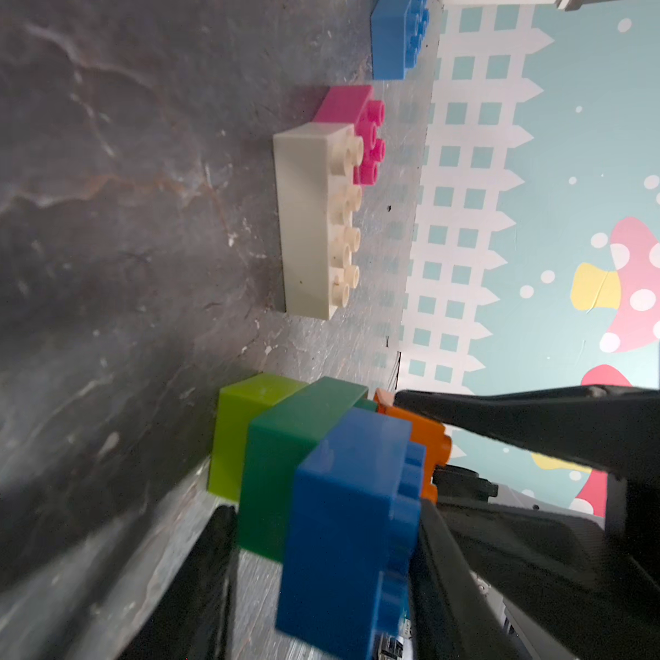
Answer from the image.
A crop window is centered on the lime brick at 247,397. To re-center it on the blue brick at 357,482, which way should it slide, left or right? Right
In a mirror-image copy of this photo, is the lime brick at 247,397 to the left or right of the blue brick at 357,482? Right
